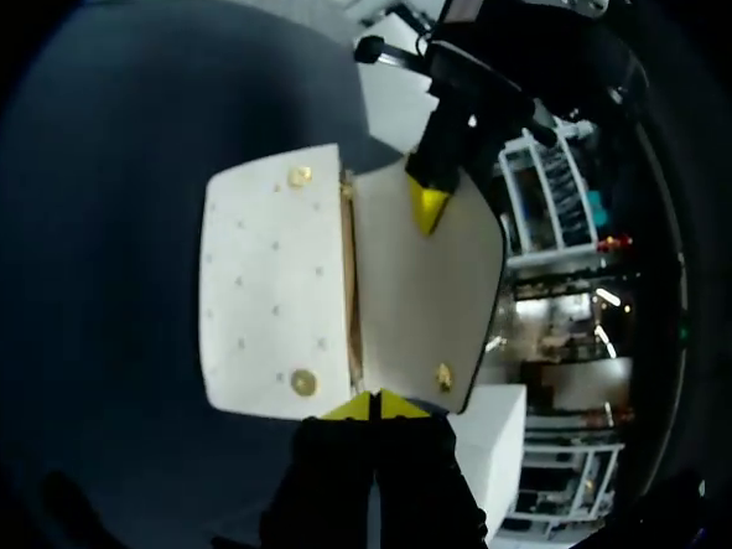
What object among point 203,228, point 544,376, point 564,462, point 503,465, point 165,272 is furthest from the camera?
point 544,376

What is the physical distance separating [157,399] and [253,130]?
0.318m

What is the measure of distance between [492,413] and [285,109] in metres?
0.670

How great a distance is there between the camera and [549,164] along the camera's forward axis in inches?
77.97

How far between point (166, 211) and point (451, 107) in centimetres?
25.1

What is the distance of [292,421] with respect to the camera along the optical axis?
253 millimetres

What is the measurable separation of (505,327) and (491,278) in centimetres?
399.0

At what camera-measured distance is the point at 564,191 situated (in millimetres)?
1887

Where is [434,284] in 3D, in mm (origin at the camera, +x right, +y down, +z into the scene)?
(45, 6, 169)

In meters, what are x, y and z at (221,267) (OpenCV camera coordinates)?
(-0.128, -0.008, 0.208)

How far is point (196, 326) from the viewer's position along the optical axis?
0.205 meters

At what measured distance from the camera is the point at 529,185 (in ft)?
7.626

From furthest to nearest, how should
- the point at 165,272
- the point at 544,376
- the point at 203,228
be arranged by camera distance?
the point at 544,376 → the point at 203,228 → the point at 165,272

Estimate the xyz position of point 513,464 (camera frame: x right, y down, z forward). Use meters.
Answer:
(0.346, 0.439, 0.426)

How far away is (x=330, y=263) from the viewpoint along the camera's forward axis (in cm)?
18.7

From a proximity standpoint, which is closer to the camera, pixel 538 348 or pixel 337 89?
pixel 337 89

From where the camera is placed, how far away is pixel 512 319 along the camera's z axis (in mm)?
3421

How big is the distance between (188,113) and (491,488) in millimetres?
729

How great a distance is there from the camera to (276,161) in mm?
211

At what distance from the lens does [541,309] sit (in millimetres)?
3092

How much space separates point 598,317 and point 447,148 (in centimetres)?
393.3

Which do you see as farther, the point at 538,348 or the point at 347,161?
the point at 538,348

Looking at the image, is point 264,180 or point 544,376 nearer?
point 264,180
